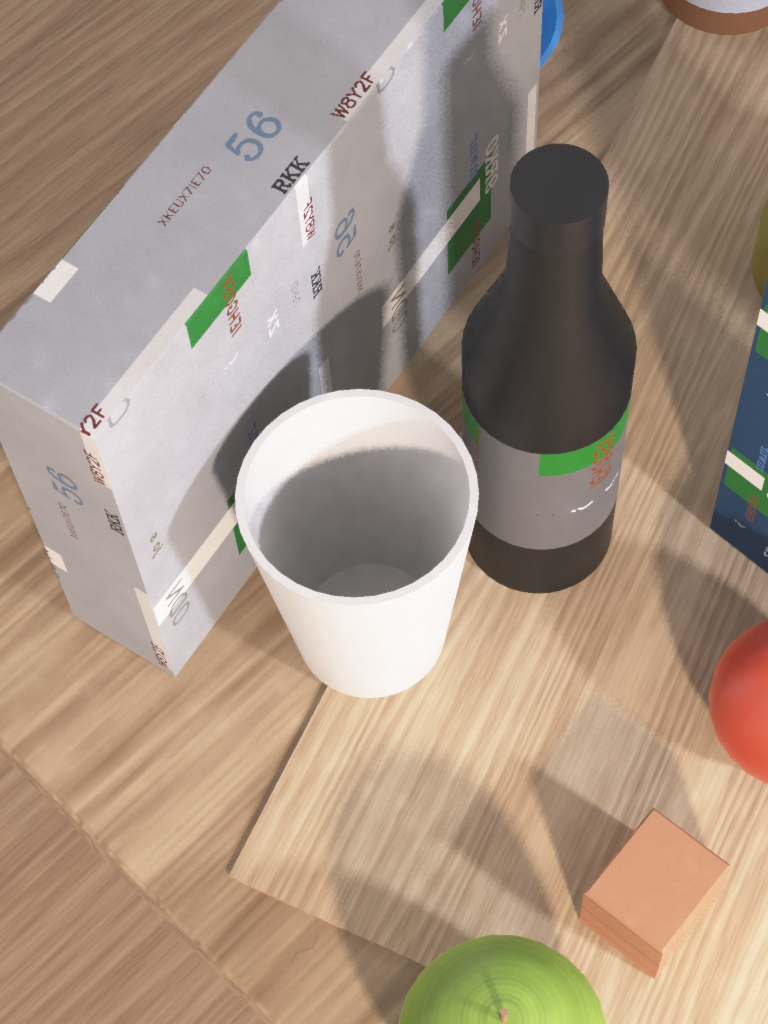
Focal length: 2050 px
* **real distance the bottle at [548, 382] to the block at [653, 892]:** 185 mm.
* **the cup at [360, 533] distance from viewpoint:** 796 mm.
* **farther from viewpoint point [469, 221] vs the bottle at [548, 382]:** Point [469, 221].
* **point [735, 102] camera distance:** 917 mm.
* **camera depth of the block at [653, 892]:** 717 mm.
* **measured depth of point [191, 478]:** 716 mm.
